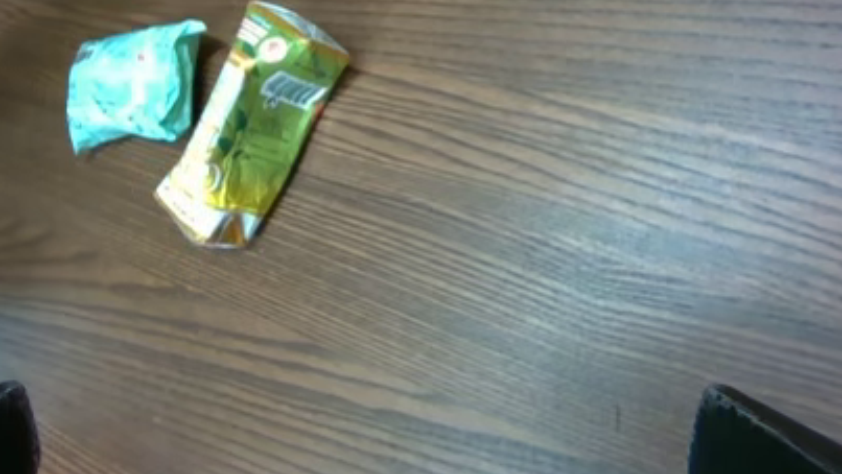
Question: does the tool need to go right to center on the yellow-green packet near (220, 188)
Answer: no

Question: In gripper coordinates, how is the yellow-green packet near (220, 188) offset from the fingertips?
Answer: left by 3.0 inches, down by 3.5 inches and forward by 10.1 inches

